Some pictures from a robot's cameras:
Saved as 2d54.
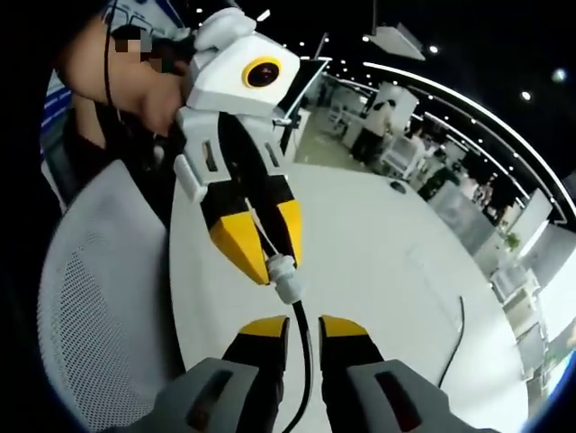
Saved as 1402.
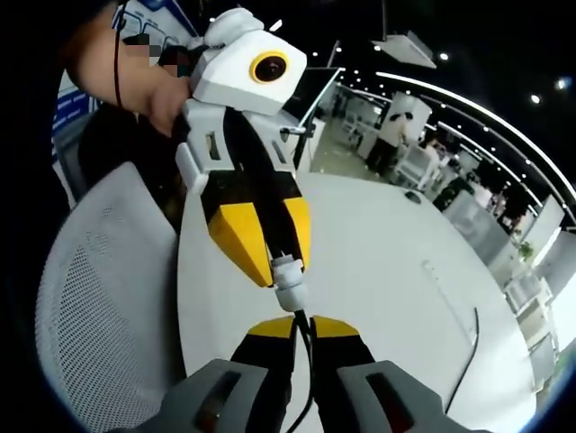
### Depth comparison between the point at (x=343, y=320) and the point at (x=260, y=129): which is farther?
My answer is the point at (x=343, y=320).

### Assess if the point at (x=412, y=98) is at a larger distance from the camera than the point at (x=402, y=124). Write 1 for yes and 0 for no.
1

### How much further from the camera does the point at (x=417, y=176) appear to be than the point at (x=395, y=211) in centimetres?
About 158 cm further away.

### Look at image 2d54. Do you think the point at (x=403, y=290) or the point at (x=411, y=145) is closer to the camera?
the point at (x=403, y=290)

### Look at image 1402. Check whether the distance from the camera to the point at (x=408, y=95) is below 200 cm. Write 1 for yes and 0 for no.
0

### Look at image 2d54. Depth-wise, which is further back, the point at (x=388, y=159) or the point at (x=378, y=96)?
The point at (x=378, y=96) is further away.

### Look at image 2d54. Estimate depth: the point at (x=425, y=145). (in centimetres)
252 cm or so.

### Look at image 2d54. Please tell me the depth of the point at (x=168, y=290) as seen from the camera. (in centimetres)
Estimated at 23 cm.

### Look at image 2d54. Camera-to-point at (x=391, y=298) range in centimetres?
Depth: 35 cm.

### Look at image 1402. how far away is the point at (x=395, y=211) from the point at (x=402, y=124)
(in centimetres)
Somewhere around 294 cm.

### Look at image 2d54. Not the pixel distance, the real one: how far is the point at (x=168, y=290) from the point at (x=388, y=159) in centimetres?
Best guess: 289 cm.

